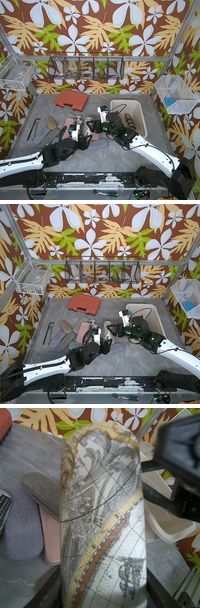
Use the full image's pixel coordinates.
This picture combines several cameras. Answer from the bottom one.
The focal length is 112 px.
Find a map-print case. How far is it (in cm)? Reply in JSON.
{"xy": [101, 512], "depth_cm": 6.9}
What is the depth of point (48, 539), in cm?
23.2
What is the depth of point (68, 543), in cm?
7.2
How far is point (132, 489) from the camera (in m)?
0.071
